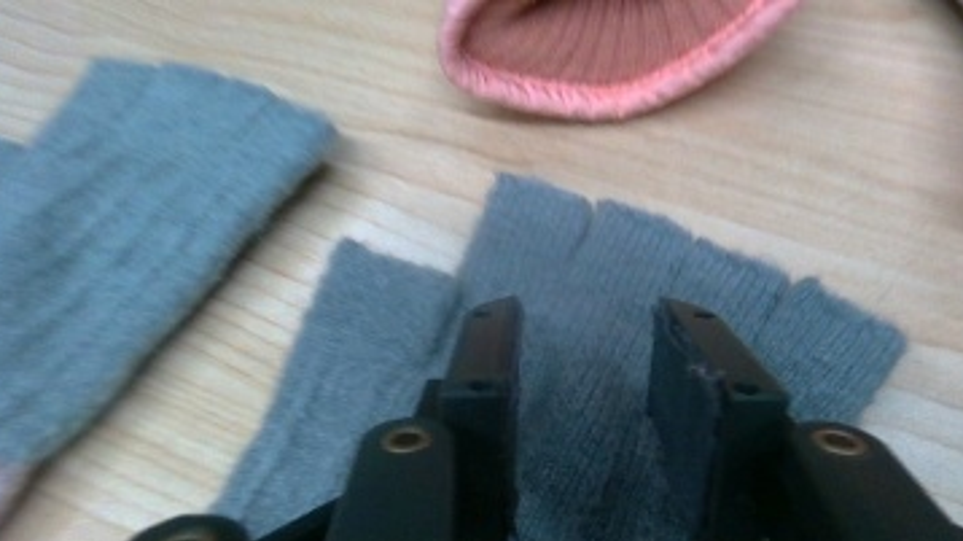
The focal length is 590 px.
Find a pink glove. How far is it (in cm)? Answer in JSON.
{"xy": [574, 60], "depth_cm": 14.9}
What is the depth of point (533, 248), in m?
0.121
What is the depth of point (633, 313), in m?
0.109
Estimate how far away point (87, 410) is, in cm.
12.4
